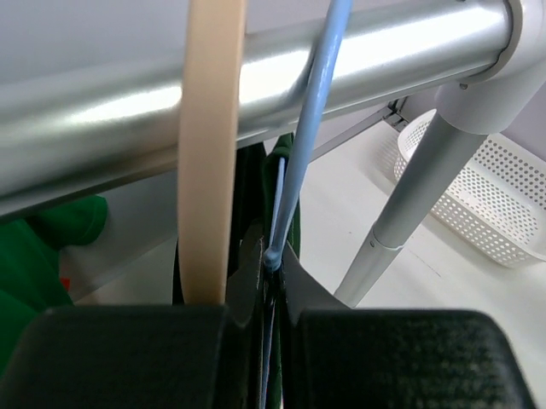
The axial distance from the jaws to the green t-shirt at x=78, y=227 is 0.157 m.
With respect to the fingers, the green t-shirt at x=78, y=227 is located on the left.
